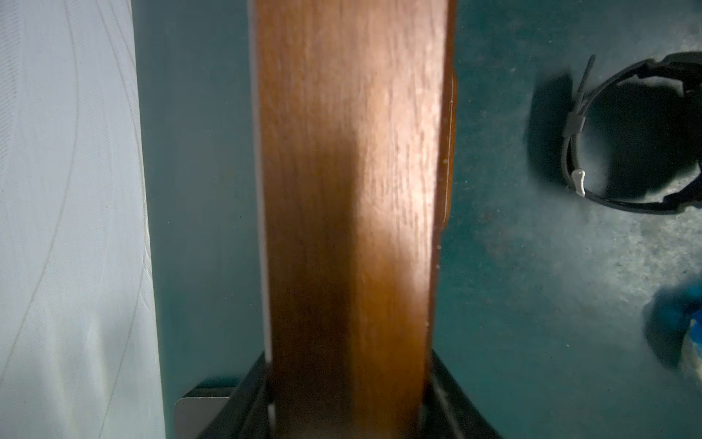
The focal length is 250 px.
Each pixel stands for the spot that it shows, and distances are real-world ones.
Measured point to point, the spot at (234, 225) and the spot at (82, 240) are 20.2 centimeters apart.
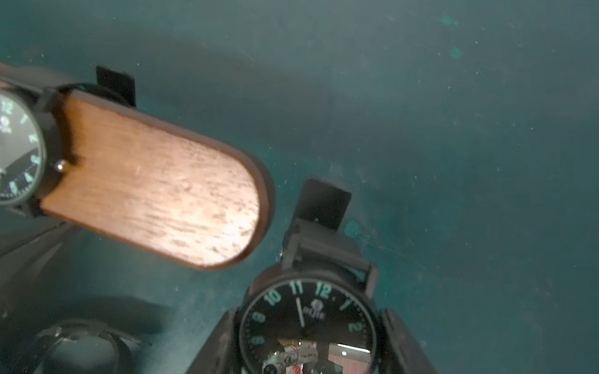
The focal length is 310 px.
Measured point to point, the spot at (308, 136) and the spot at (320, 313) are 22.1 centimeters apart.
